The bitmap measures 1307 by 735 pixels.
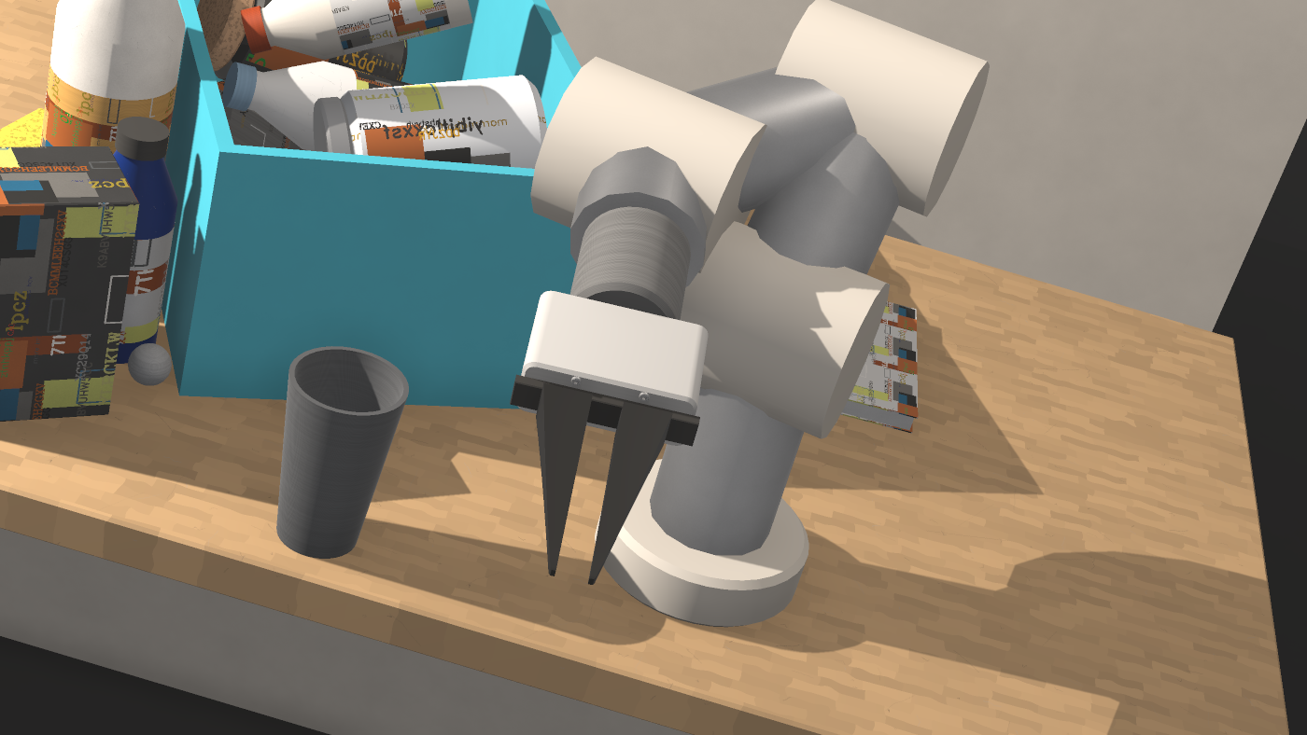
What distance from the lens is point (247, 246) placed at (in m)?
1.33

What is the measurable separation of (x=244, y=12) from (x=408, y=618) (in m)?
0.47

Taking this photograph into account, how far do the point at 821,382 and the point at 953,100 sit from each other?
17.5 centimetres

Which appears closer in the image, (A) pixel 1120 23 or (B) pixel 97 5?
(B) pixel 97 5

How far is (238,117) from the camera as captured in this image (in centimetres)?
156.6

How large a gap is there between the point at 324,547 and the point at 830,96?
0.38 meters

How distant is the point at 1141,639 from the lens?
1411 millimetres

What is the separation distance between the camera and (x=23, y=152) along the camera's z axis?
4.202 ft

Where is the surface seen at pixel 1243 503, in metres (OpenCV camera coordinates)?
(0.411, 0.095, 1.581)

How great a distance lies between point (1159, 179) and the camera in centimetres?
185.7

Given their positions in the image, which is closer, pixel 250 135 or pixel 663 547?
pixel 663 547

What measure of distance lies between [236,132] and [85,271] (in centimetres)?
31.6

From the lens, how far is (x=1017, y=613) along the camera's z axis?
1.40 m

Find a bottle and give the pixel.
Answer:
(347, 23)

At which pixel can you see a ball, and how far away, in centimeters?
[149,364], 136.0 centimeters

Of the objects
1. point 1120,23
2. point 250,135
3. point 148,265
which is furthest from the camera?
point 1120,23

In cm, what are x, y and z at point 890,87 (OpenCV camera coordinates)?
(13.1, -15.5, 125.6)

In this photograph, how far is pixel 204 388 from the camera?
1378 mm

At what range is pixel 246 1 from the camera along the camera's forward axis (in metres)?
1.53
